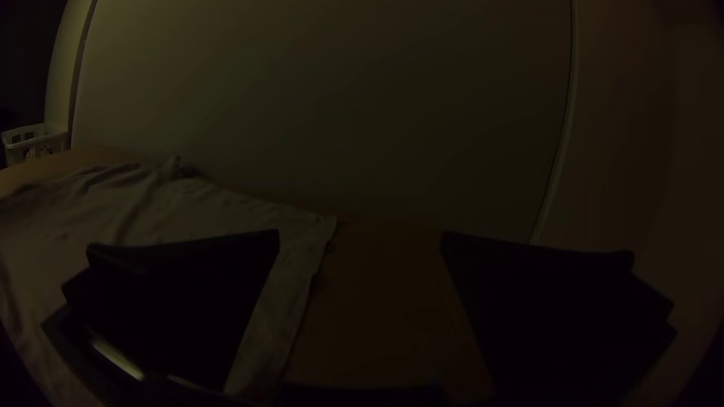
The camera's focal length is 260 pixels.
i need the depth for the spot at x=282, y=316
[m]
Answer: 0.226 m
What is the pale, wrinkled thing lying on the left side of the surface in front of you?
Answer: It is a piece of cloth, possibly a garment.
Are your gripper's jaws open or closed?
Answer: Open
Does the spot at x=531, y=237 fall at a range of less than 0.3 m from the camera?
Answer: no
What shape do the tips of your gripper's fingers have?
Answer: They are angular and wedge-like, with slanted inner edges.
